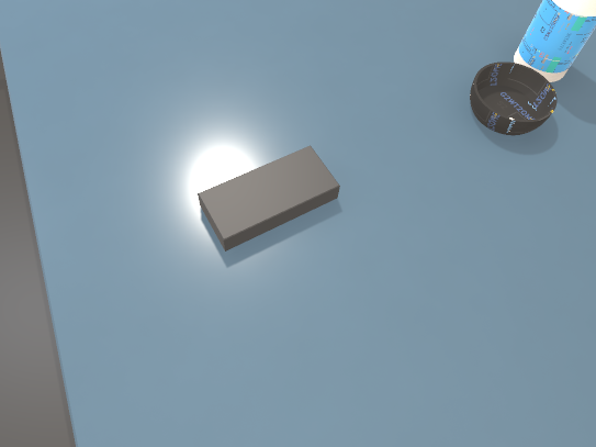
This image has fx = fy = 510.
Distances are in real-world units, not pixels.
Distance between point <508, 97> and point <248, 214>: 33 cm
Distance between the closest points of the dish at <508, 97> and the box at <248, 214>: 18 cm
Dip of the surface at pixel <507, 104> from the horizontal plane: 0 deg
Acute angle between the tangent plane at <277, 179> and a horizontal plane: 0 deg
